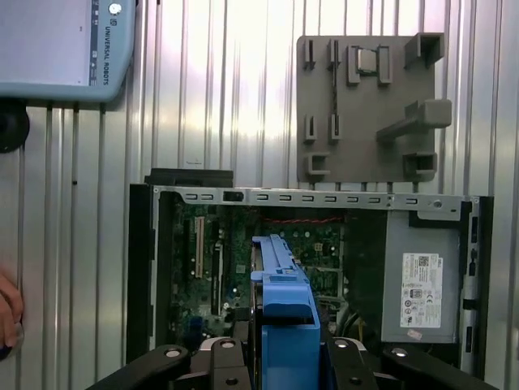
Width of the grey metal box please. Round it. Answer: About 3 inches across.
So how far away from us is the grey metal box in this picture? Round it. Answer: 13 inches from the camera.
What's the overall length of the grey metal box? Round it. Answer: It's about 5 inches long.
